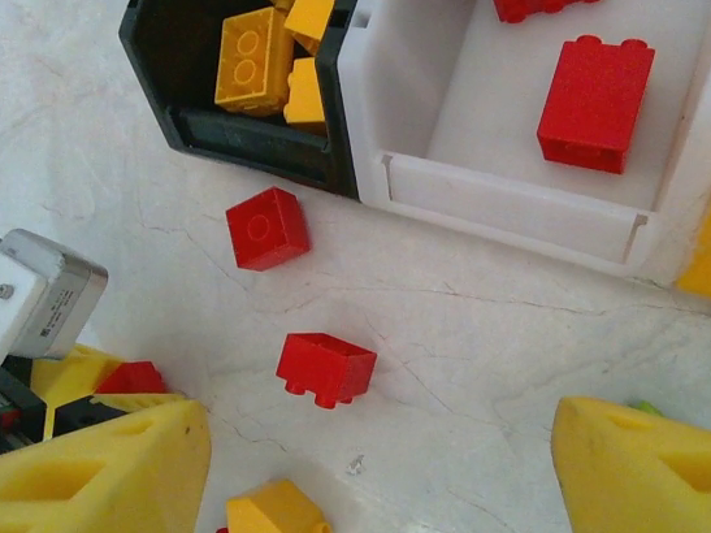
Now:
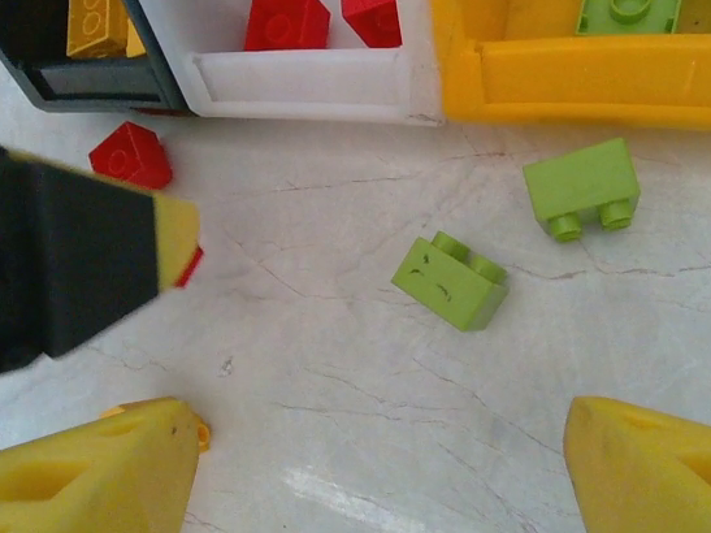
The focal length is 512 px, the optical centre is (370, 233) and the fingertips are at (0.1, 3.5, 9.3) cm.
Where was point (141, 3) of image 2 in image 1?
[342, 95]
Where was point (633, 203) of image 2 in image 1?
out of view
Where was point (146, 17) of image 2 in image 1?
[342, 108]
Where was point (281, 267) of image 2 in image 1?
[429, 374]
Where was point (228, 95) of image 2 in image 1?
[410, 199]
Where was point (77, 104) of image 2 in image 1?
[218, 156]
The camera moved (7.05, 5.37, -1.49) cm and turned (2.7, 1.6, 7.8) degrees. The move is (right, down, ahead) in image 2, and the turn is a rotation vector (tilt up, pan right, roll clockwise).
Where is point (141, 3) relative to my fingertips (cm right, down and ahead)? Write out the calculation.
Match in image 1: (342, 95)
Lens distortion: small
Corrected for the turn = (342, 95) rotated by (-2.7, -1.6, -7.8) degrees = (311, 126)
Shift in x = 311 - 141 = 170 px
Pixels from centre = 311 - 370 = -59 px
Depth = (focal length × move right - pixels from centre × move ahead) / shift = (512 × 7.05 - (-59) × (-1.49)) / 170 = (3609.6 - 87.91) / 170 = 3521.69 / 170 = 20.7 cm
Right of the camera ≈ -9.4 cm
Down from the camera ≈ -9.4 cm
Offset = (right, down, depth) - fingertips = (-9.4, -9.4, 20.7) - (0.1, 3.5, 9.3) = (-9.5, -12.9, 11.4) cm
Between the fingers? no
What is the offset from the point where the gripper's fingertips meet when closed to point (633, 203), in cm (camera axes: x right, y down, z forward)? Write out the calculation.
Match in image 1: out of view, so can't triangulate
Depth ≈ 16.0 cm
Right of the camera = (x - centre x) × depth / focal length = (633 - 370) × 16.0 / 512 = 8.2 cm
Down from the camera = (y - centre y) × depth / focal length = (203 - 233) × 16.0 / 512 = -0.9 cm
Offset = (right, down, depth) - fingertips = (8.2, -0.9, 16.0) - (0.1, 3.5, 9.3) = (8.1, -4.4, 6.7) cm
Between the fingers? no
